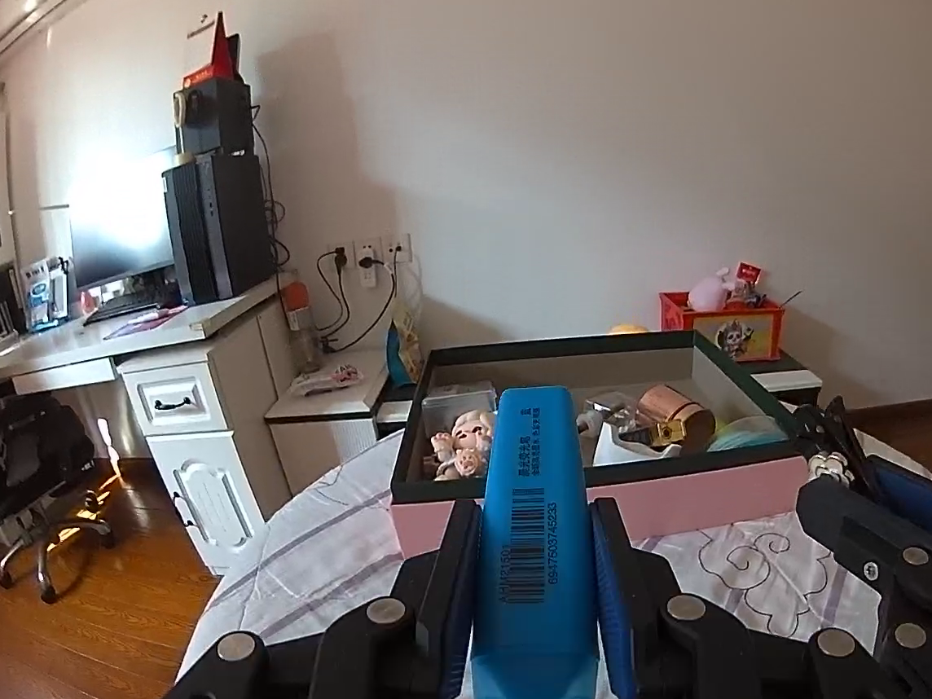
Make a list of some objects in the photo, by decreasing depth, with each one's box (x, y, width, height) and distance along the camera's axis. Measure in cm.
red box: [659, 292, 126, 71]; 132.2 cm
white desk: [265, 350, 123, 145]; 116.9 cm
black computer tower: [164, 152, 111, 152]; 98.4 cm
doll figurine: [451, 410, 44, 50]; 33.5 cm
pink cardboard box: [390, 332, 424, 224]; 30.0 cm
doll figurine: [435, 448, 51, 33]; 29.7 cm

